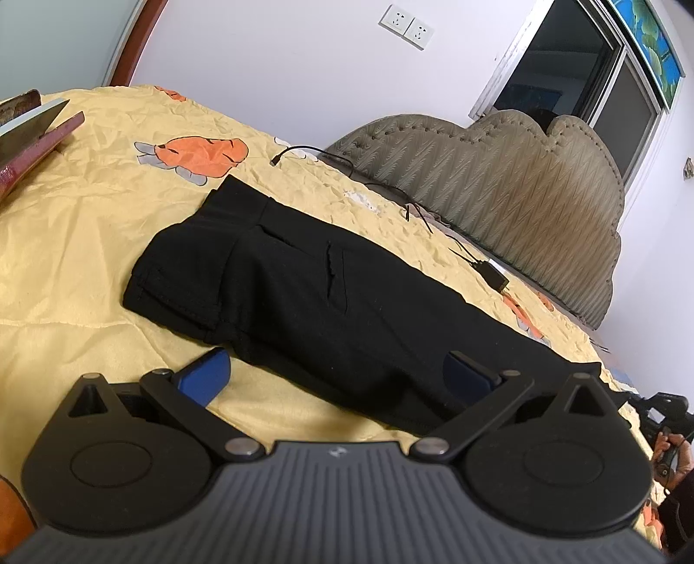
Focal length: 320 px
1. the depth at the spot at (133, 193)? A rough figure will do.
Close to 0.21 metres.
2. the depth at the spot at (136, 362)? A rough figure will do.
Close to 0.11 metres.
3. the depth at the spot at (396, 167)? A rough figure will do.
Close to 1.05 metres.
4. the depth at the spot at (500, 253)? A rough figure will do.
Close to 1.29 metres.
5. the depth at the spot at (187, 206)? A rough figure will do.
Close to 0.24 metres.
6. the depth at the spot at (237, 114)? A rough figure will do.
Close to 0.93 metres.
